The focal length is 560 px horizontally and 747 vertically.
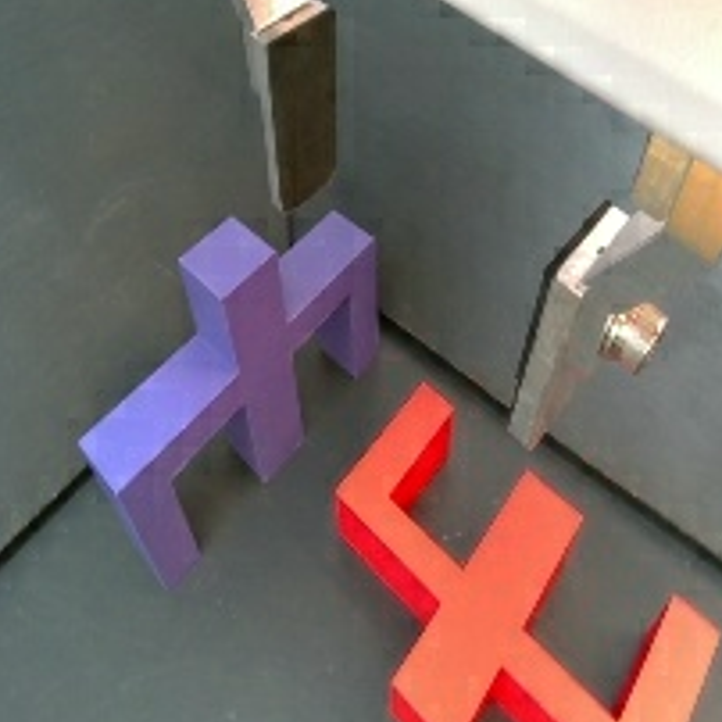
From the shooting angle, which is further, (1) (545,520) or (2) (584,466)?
(2) (584,466)

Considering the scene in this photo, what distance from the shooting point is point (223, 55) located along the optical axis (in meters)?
0.366

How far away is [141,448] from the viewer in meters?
0.233

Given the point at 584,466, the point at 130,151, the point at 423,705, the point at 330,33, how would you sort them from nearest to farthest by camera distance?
1. the point at 330,33
2. the point at 423,705
3. the point at 584,466
4. the point at 130,151

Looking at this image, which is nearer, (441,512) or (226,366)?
(226,366)

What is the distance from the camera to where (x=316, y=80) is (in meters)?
0.142

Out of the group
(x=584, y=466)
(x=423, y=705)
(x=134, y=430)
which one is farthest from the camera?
(x=584, y=466)

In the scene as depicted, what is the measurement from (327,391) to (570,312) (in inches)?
9.03

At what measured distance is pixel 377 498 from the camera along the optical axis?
25.9 cm

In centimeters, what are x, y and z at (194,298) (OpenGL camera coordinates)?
(-7.3, 2.1, -24.9)

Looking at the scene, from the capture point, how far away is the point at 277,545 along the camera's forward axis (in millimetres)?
282

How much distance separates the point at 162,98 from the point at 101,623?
225 millimetres

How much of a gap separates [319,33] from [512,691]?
0.641ft

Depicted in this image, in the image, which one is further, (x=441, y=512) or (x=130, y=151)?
(x=130, y=151)

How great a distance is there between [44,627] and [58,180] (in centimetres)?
17.3

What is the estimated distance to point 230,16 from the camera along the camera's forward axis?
14.60 inches

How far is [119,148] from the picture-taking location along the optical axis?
0.324 m

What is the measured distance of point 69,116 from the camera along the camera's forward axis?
1.015ft

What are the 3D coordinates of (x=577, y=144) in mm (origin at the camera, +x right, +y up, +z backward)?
(116, 87, -301)

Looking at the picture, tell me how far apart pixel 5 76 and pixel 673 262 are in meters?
0.322

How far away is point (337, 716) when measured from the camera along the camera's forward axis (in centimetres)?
23.9

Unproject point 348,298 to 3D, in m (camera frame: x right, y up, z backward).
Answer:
(-0.007, 0.025, -0.301)

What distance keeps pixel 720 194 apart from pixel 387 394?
0.249 m
